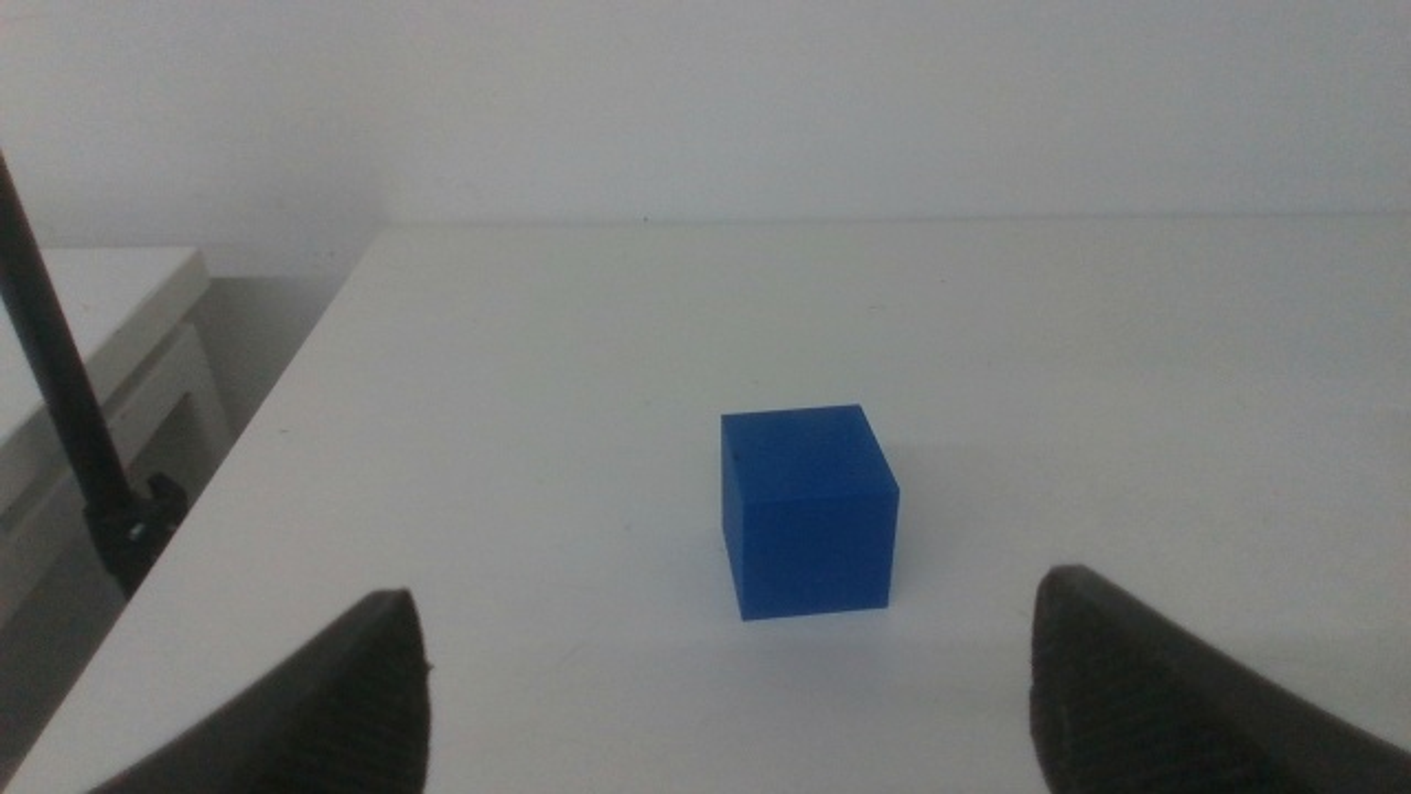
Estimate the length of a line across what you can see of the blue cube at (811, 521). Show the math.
Physical size ≈ 7.0 cm
Edge pixels: (803, 408), (819, 615)
Apparent size = √((819 - 803)² + (615 - 408)²) = 208 px
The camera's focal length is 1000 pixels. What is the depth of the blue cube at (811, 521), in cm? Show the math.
Depth = focal length × physical size / apparent size = 1000 × 7.0 / 208 = 33.7 cm
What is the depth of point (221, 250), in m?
0.654
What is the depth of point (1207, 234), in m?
0.612
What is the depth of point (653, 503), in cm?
39.4
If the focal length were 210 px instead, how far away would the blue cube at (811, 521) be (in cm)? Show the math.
Depth = focal length × physical size / apparent size = 210 × 7.0 / 208 = 7.1 cm
